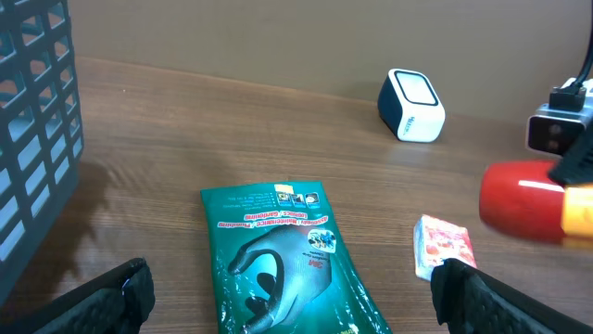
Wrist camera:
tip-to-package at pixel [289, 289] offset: Left by 0.6 cm; down by 12.5 cm; forward by 10.7 cm
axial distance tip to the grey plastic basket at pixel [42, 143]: 14.4 cm
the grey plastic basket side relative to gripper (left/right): Left
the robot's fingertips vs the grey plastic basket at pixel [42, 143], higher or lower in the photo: Lower
